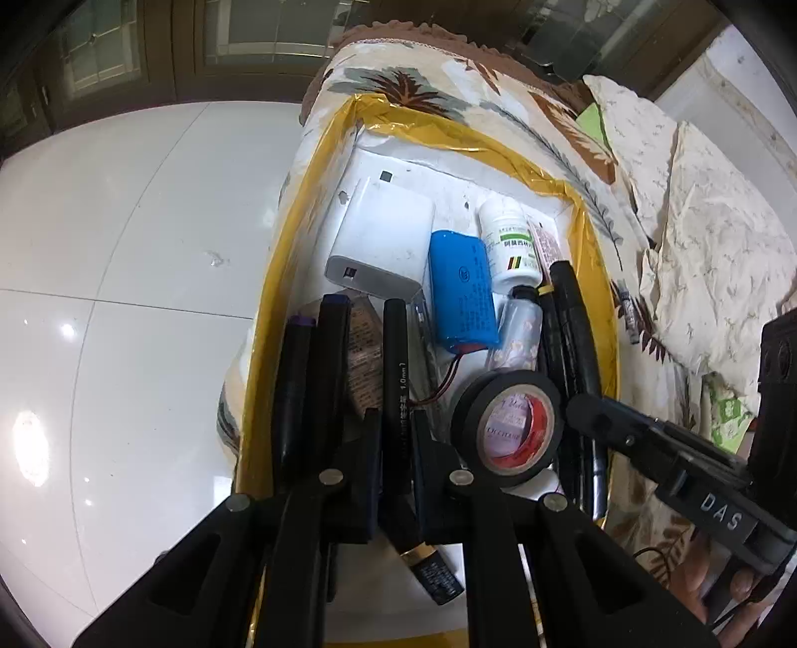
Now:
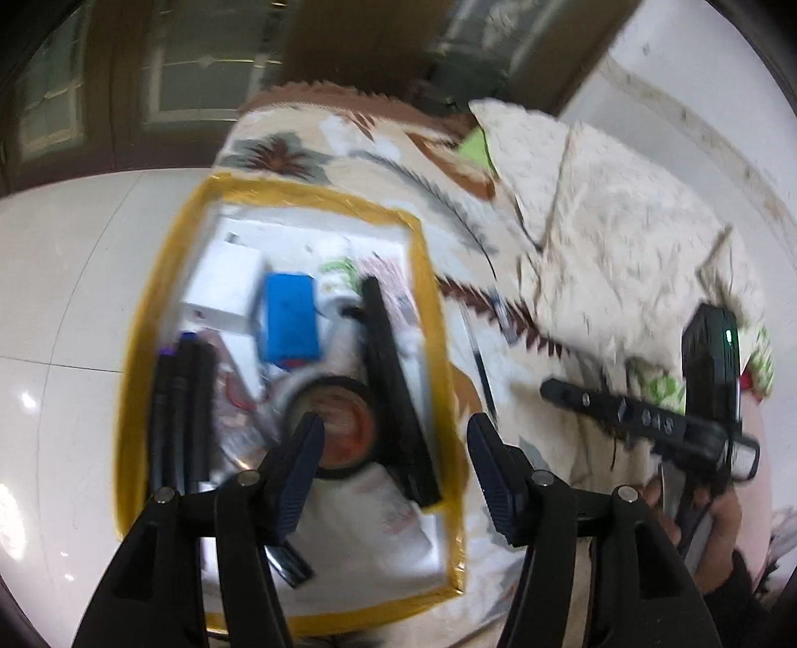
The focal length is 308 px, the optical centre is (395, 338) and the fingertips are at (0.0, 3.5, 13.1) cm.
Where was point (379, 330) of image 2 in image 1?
[568, 322]
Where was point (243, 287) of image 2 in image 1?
[418, 244]
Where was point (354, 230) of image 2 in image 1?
[514, 193]
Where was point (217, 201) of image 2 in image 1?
[358, 128]
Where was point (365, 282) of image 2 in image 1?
[555, 264]
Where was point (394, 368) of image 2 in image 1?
[580, 368]
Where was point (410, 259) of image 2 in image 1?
[568, 239]
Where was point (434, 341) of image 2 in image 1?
[603, 340]
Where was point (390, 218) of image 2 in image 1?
[553, 187]
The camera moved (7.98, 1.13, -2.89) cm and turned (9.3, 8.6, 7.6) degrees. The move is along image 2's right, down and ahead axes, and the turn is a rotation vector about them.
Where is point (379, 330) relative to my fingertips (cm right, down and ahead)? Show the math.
Same point in image 1: (568, 322)
Lens distortion: too large to triangulate
Depth ≈ 20.0 cm
Right of the camera = (x − centre x) × depth ÷ focal length = (379 − 395) × 20.0 ÷ 308 = -1.0 cm
Down from the camera = (y − centre y) × depth ÷ focal length = (330 − 338) × 20.0 ÷ 308 = -0.5 cm
Offset = (right, down, depth) − fingertips = (-1.0, -0.5, 20.0) − (0.0, 3.5, 13.1) = (-1.0, -4.0, 6.9) cm
Between the fingers? no
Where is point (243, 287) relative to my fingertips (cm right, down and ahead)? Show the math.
Same point in image 1: (418, 244)
Lens distortion: too large to triangulate
Depth ≈ 17.6 cm
Right of the camera ≈ -9.6 cm
Down from the camera ≈ -3.2 cm
Offset = (right, down, depth) − fingertips = (-9.6, -3.2, 17.6) − (0.0, 3.5, 13.1) = (-9.6, -6.7, 4.5) cm
Between the fingers? no
